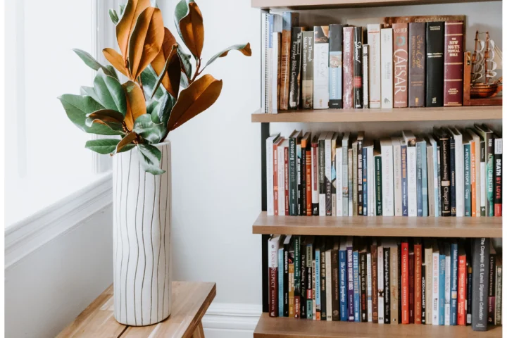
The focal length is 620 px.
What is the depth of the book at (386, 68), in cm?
185.5
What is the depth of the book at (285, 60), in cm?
185.9
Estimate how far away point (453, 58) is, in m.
1.82
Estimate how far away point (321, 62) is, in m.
1.89
